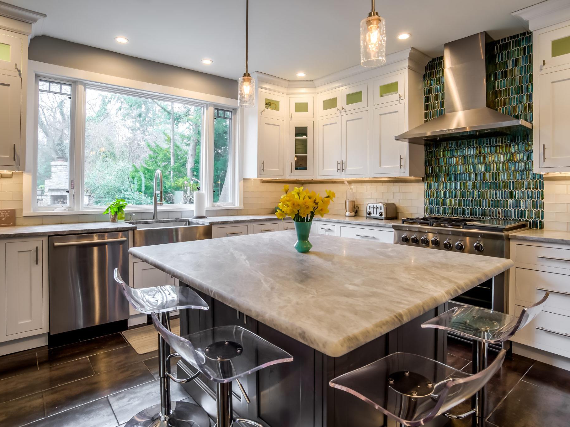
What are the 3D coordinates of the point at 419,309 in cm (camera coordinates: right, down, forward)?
(40, 29, 103)

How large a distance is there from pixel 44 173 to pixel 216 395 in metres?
3.12

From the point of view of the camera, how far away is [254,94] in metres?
2.16

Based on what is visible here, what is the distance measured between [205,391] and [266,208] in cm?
310

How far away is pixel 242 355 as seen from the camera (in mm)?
1130

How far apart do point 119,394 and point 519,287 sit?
2.96 meters

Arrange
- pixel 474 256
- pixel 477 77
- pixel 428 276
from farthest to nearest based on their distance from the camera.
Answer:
pixel 477 77 > pixel 474 256 > pixel 428 276

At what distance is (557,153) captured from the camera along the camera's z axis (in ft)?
8.80

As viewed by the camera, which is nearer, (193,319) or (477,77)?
(193,319)

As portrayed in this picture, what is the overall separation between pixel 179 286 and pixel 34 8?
2.63m

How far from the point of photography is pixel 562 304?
245 cm

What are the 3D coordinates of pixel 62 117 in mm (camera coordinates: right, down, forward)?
(-2193, -942, 3336)

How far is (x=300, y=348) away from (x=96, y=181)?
125 inches

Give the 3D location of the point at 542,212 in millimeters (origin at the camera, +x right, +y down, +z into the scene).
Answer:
(2251, -6, 2979)

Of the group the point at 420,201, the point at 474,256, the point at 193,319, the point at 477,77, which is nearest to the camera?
the point at 474,256

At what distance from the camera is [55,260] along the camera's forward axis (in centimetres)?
275

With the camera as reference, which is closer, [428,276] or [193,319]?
[428,276]

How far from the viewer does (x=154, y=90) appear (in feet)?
12.5

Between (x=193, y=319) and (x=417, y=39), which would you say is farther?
(x=417, y=39)

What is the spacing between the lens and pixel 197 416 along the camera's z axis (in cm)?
192

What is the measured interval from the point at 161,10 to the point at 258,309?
2.71 metres

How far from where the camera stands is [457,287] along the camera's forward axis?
1.22 metres

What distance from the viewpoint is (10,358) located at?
2.57 meters
